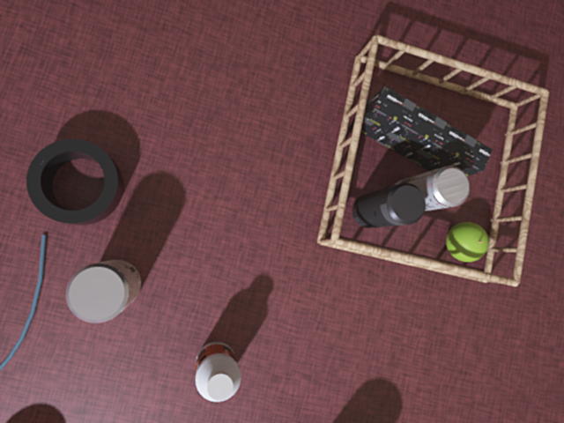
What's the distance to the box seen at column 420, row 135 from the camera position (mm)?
608 millimetres.
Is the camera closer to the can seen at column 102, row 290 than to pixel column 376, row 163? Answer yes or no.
Yes.
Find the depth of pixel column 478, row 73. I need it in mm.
654 millimetres.
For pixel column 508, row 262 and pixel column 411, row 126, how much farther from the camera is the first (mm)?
118 millimetres.
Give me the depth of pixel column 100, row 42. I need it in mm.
627 millimetres.
